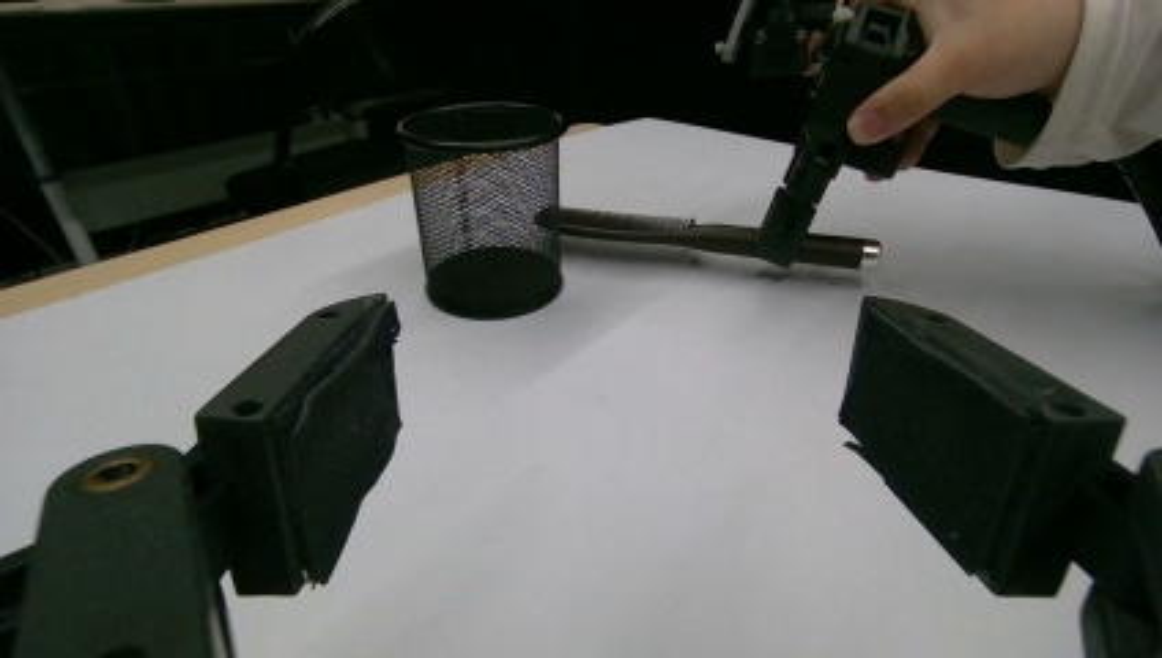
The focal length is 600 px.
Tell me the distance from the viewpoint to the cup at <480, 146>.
About 27.9 centimetres from the camera.
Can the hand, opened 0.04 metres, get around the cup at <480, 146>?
No
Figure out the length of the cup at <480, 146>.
It's about 12.7 centimetres long.
